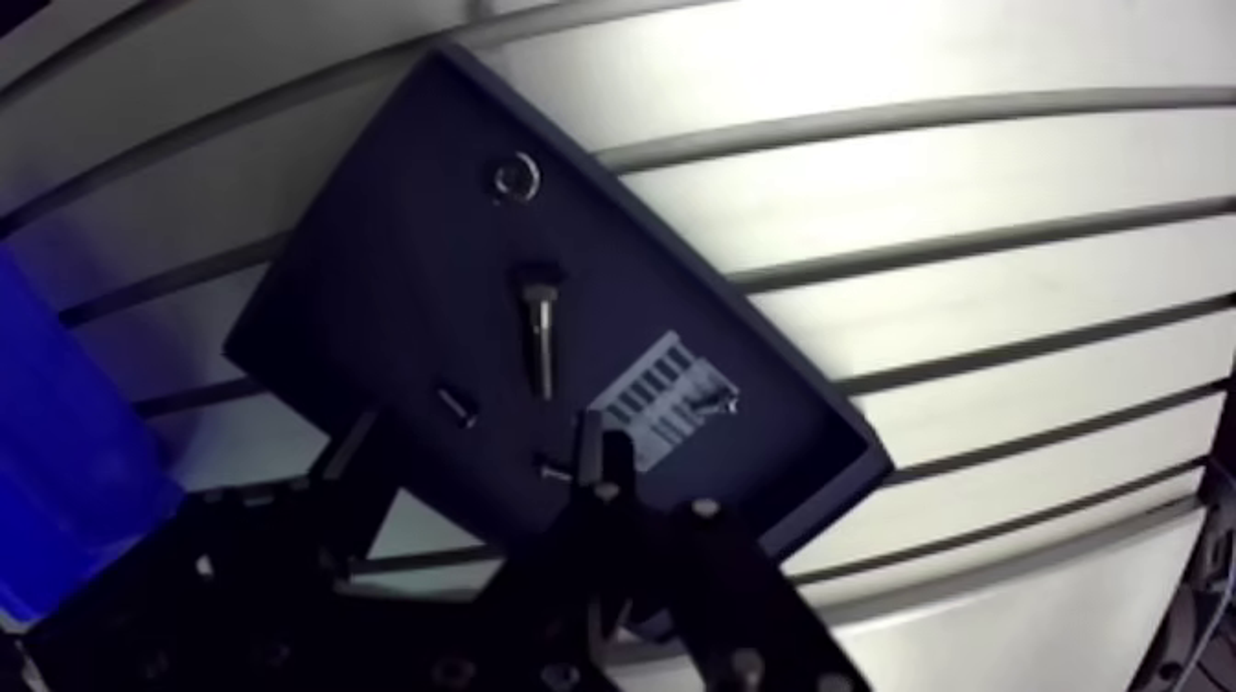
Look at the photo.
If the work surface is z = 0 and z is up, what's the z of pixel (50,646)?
0.173 m
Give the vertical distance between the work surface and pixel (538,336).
0.018 m
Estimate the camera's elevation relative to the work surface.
0.223 m
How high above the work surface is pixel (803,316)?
0.000 m
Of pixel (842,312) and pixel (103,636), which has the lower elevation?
pixel (842,312)
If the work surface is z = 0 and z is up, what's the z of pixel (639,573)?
0.133 m
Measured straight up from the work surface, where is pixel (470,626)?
0.161 m
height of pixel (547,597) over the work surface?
0.153 m
